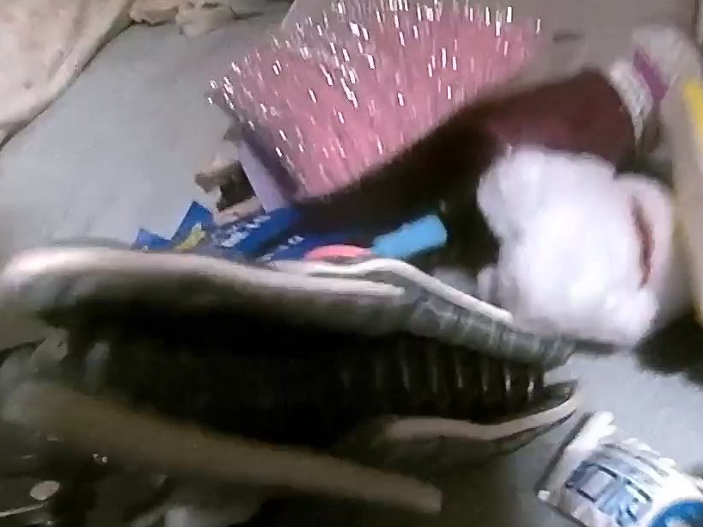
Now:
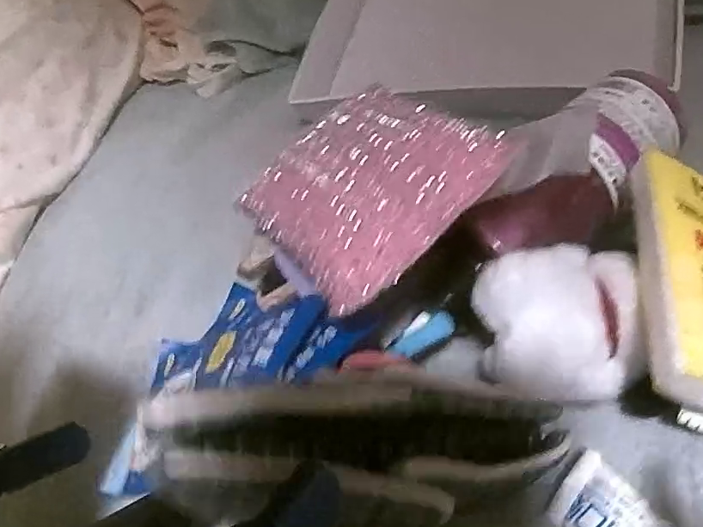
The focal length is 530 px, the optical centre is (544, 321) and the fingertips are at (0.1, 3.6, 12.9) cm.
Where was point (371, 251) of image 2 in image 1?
[363, 125]
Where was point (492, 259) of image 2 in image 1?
[503, 157]
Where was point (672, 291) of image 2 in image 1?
out of view
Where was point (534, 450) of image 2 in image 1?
[535, 403]
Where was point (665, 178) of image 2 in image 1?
out of view
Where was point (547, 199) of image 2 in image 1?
[568, 115]
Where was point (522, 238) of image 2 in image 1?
[540, 144]
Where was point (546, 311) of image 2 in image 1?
[568, 220]
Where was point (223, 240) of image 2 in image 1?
[183, 161]
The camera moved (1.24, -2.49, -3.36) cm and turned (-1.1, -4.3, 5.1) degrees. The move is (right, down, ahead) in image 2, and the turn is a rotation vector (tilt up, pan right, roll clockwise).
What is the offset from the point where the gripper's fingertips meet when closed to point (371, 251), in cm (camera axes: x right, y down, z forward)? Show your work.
Match in image 1: (363, 125)
Lens distortion: too large to triangulate
Depth ≈ 15.1 cm
Right of the camera ≈ -5.1 cm
Down from the camera ≈ -2.1 cm
Offset = (right, down, depth) - fingertips = (-5.1, -2.1, 15.1) - (0.1, 3.6, 12.9) = (-5.2, -5.7, 2.2) cm
Would the fingertips close on that exact spot? no
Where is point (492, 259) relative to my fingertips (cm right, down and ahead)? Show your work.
Match in image 1: (503, 157)
Lens distortion: small
Without the rotation = (503, 157) rotated by (1.1, 4.3, -5.1) degrees = (528, 149)
Shift in y = 149 - 259 = -110 px
Pixels from centre = 149 - 321 = -172 px
Depth = (focal length · move down - pixels from centre · move ahead) / shift = (530 · (-2.49) - (-172) · (-3.36)) / (-110) = (-1319.7 - 577.92) / (-110) = -1897.62 / (-110) = 17.3 cm
Right of the camera = (x - centre x) · depth / focal length = (492 - 544) · 17.3 / 530 = -1.7 cm
Down from the camera = (y - centre y) · depth / focal length = (259 - 321) · 17.3 / 530 = -2.0 cm
Offset = (right, down, depth) - fingertips = (-1.7, -2.0, 17.3) - (0.1, 3.6, 12.9) = (-1.8, -5.6, 4.4) cm
Would the fingertips close on that exact spot? no
